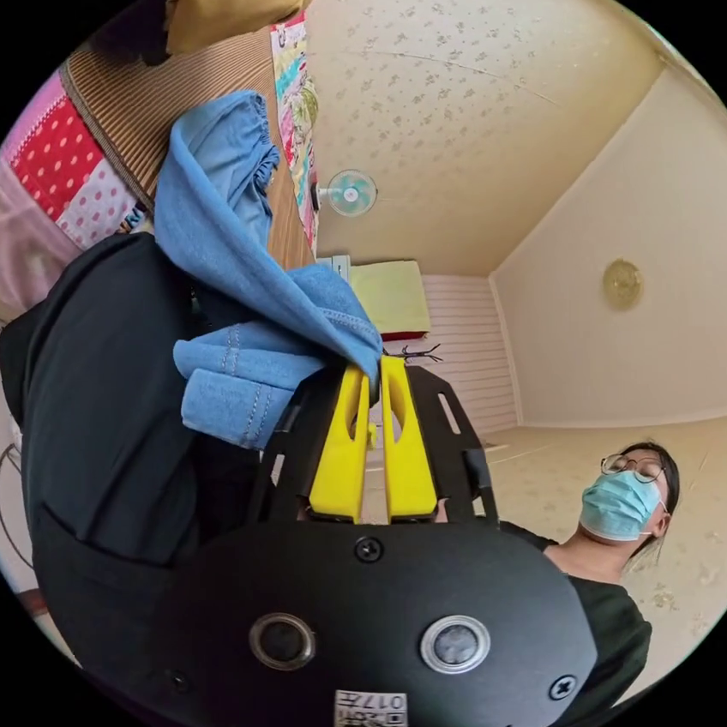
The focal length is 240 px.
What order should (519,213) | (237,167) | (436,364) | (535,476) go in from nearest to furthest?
(237,167), (535,476), (519,213), (436,364)

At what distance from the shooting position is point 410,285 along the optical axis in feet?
9.50

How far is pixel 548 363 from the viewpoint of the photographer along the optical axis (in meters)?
2.55

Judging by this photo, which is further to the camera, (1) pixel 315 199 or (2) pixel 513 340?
(2) pixel 513 340

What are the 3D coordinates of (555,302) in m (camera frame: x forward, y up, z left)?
(2.259, 0.735, -2.287)

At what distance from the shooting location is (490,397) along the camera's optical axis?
3175 mm

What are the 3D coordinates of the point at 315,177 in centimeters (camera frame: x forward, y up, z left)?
(156.5, 146.9, 41.1)

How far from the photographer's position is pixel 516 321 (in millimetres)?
3074

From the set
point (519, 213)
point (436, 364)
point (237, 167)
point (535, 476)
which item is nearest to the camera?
point (237, 167)

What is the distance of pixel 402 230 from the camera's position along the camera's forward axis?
2410 millimetres

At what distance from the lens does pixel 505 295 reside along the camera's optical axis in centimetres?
321.9

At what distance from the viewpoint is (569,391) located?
87.09 inches

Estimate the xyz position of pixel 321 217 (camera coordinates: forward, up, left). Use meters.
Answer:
(2.091, 1.414, 0.433)

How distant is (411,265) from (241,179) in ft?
9.37

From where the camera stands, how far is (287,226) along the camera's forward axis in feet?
3.05

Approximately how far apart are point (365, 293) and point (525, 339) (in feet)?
7.63

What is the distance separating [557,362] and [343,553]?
10.926 ft

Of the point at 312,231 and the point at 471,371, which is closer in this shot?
the point at 312,231

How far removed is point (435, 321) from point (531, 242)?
5.665 feet

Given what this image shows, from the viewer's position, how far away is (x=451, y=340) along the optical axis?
10.575 ft

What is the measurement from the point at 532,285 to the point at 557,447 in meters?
2.10

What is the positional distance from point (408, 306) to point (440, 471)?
2918mm

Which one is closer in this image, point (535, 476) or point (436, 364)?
point (535, 476)
